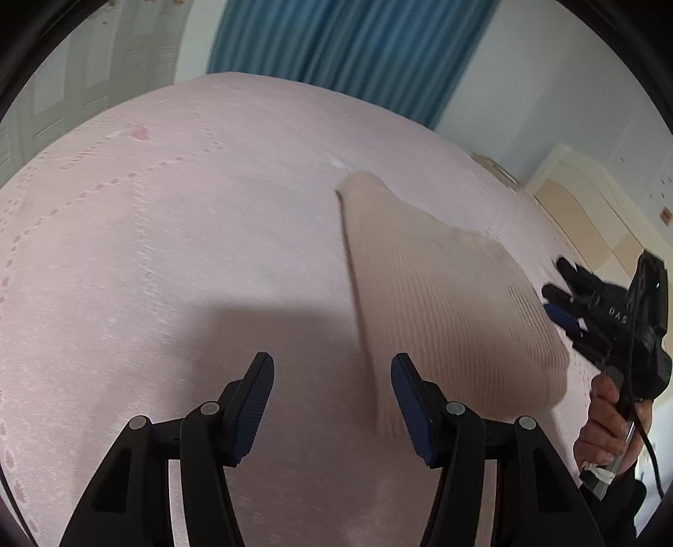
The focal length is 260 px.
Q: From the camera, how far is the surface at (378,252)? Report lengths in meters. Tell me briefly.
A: Close to 0.226m.
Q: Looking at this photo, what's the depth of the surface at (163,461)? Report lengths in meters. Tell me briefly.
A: 0.056m or so.
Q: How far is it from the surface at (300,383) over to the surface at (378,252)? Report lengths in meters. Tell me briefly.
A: I'd say 0.130m.
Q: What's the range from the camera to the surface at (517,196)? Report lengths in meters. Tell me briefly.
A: 1.044m.
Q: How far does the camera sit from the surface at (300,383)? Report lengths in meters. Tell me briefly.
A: The camera is 0.163m from the surface at (300,383).
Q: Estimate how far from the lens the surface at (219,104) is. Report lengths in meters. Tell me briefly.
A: Its depth is about 0.488m.
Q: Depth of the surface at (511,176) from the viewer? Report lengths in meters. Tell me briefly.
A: Roughly 1.479m from the viewpoint.
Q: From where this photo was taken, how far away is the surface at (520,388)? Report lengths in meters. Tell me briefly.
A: I'd say 0.157m.
